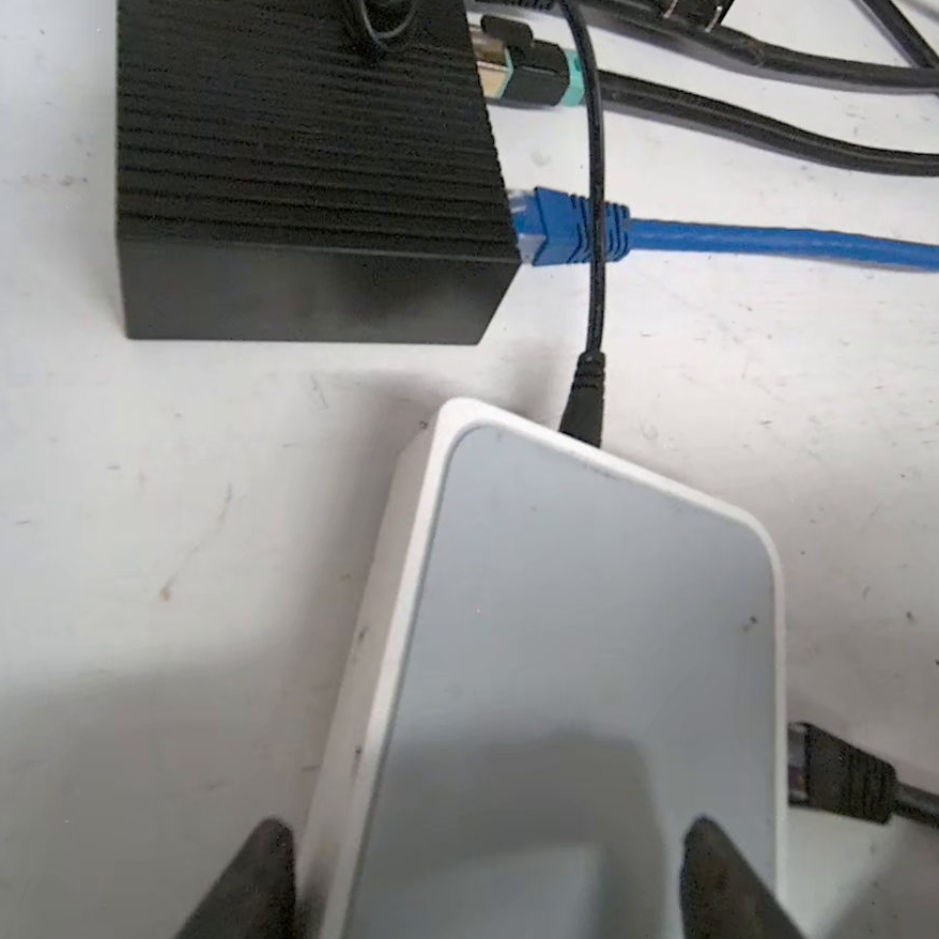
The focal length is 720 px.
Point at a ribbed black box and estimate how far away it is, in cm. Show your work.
Location: (309, 191)
Edges: (116, 77), (477, 79)
Apparent size = sqrt((477 - 116)**2 + (79 - 77)**2) = 361 px
Physical size ~ 6.4 cm
Depth = focal length * physical size / apparent size = 720 * 6.4 / 361 = 12.8 cm
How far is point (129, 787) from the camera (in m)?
0.104
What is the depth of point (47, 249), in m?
0.128
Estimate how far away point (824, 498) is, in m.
0.170
